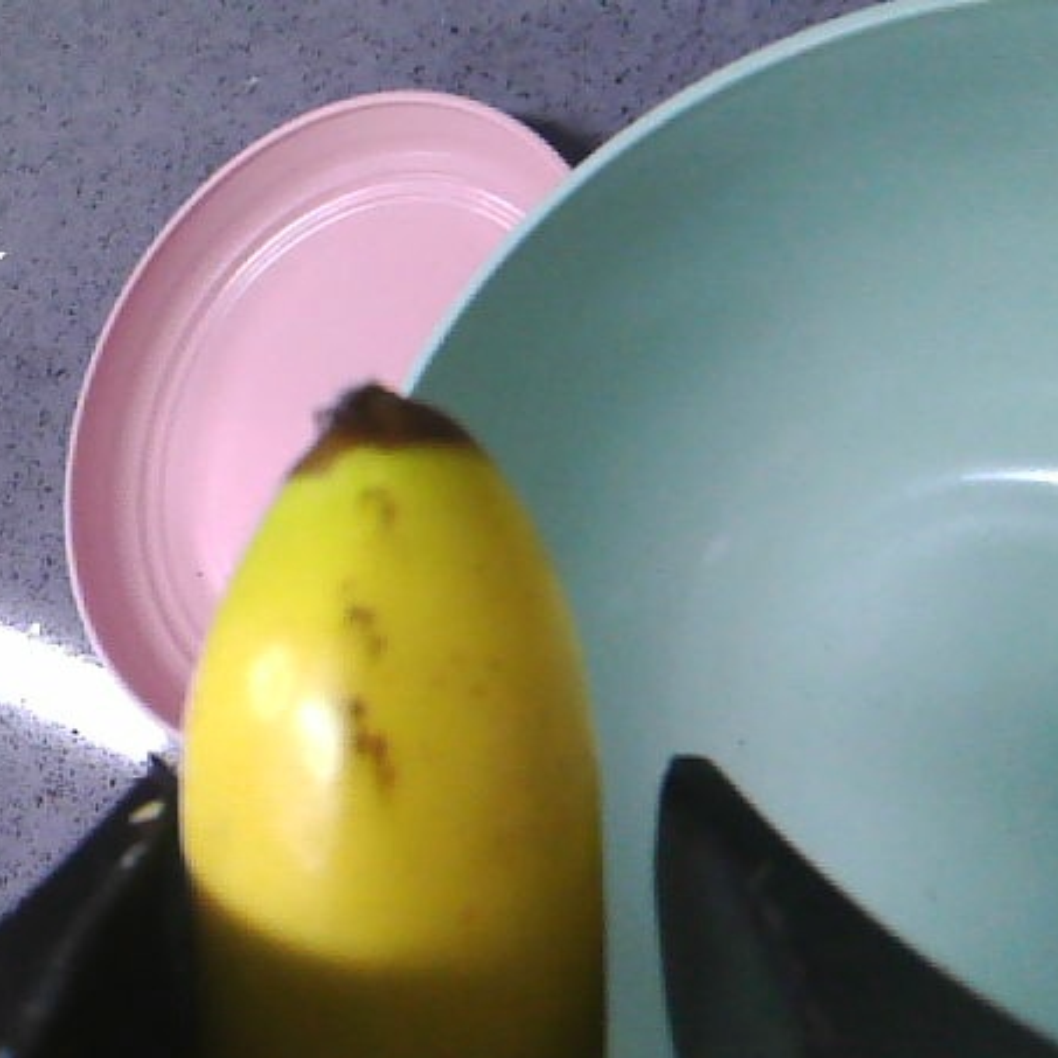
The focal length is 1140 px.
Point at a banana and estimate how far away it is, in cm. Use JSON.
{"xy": [391, 846], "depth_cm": 8.8}
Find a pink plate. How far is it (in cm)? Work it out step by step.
Location: (304, 279)
Opposite edges: (80, 604), (440, 94)
Span in the image = sqrt((440 - 80)^2 + (604 - 94)^2) = 624 px
True span ≈ 19.3 cm
Distance from the camera = focal length * true span / span in the image = 1140 * 19.3 / 624 = 35.3 cm
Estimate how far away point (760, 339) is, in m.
0.236
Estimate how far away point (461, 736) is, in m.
0.090
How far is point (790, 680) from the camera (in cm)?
24.7
